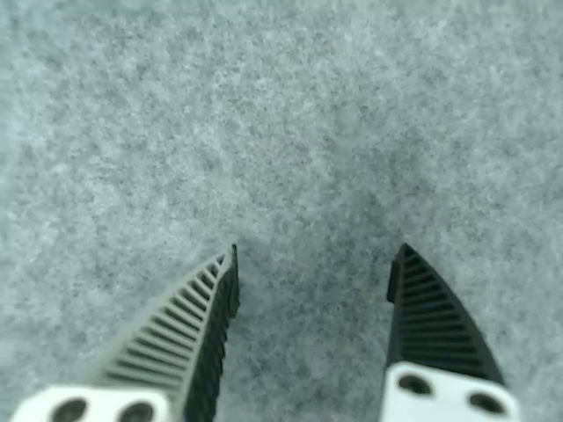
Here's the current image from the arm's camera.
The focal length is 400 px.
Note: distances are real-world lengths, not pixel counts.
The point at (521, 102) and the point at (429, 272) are 0.069 metres apart.
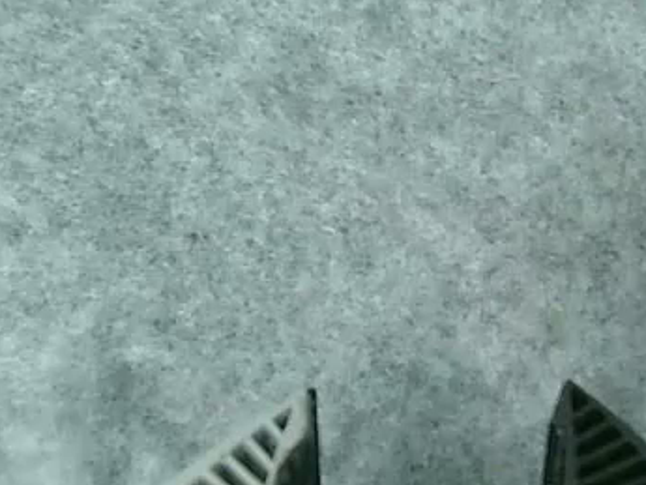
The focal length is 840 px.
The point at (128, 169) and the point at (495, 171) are 0.068 metres apart.
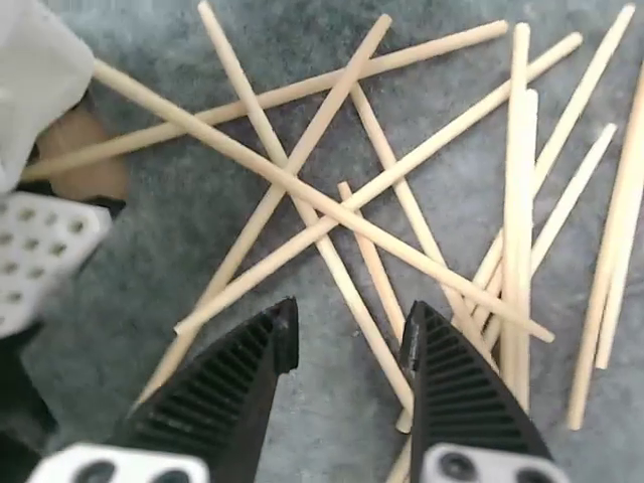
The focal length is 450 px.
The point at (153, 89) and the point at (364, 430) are 0.159 metres apart.
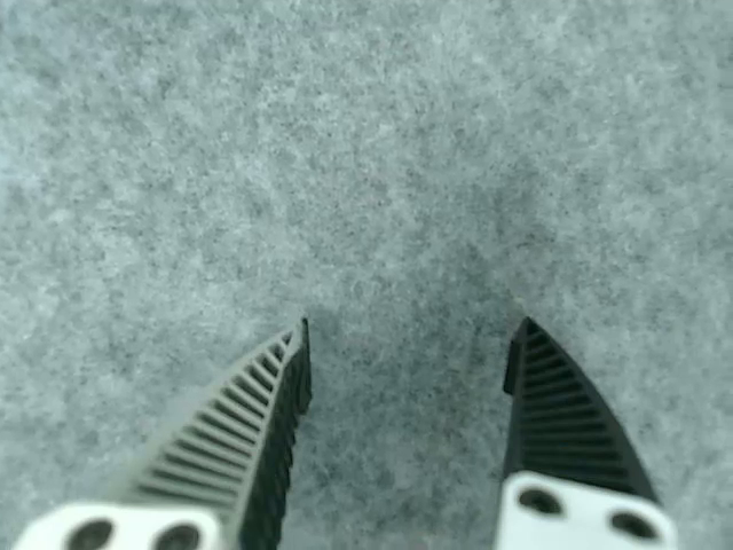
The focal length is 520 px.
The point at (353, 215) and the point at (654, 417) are 0.097 metres apart.
